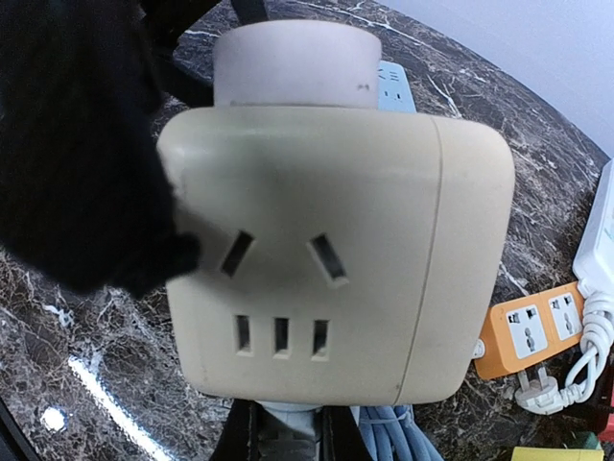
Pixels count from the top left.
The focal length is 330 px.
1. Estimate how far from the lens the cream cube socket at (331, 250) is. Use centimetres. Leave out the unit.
4.6
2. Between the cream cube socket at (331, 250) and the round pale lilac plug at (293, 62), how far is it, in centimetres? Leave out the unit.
3.0
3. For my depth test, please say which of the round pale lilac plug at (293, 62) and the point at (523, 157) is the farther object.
point at (523, 157)
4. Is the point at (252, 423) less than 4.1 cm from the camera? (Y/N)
N
